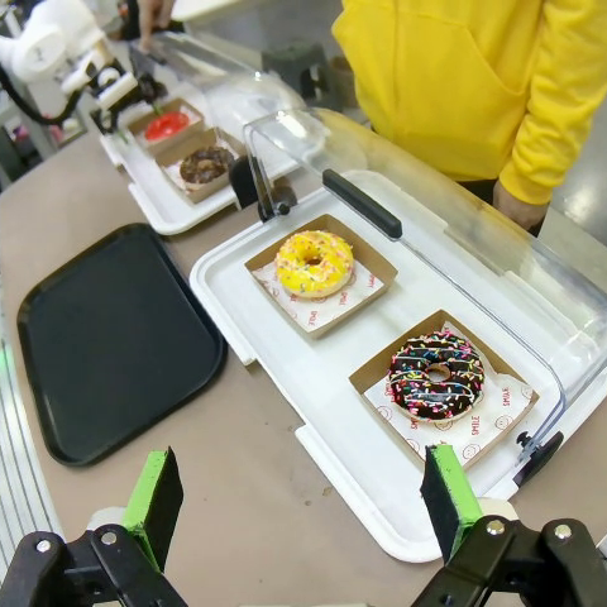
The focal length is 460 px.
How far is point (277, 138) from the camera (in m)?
0.453
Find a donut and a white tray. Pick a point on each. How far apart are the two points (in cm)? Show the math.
Donut: pixel (426, 398), depth ~ 41.6 cm
White tray: pixel (362, 458), depth ~ 42.5 cm
Offset in the image plane ~ 8.4 cm
Depth offset = 42.5 - 41.6 = 0.9 cm
Straight-line distance = sqrt(offset in the image plane**2 + depth offset**2) = sqrt(8.4**2 + 0.9**2) = 8.4 cm
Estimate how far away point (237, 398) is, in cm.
48.5
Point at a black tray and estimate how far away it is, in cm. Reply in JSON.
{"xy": [120, 344], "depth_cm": 55.1}
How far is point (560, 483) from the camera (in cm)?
38.3
